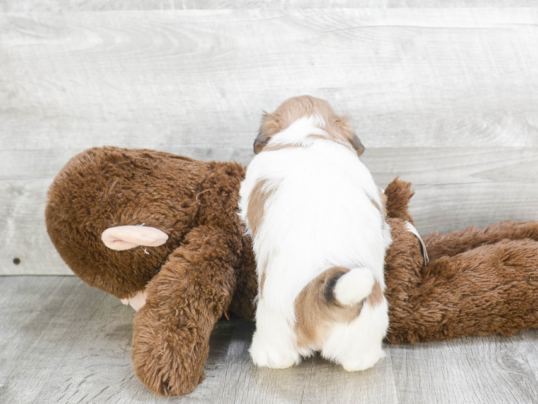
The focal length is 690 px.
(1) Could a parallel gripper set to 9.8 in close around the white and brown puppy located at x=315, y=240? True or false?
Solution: True.
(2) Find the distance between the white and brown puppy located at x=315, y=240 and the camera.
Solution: 23.3 in.
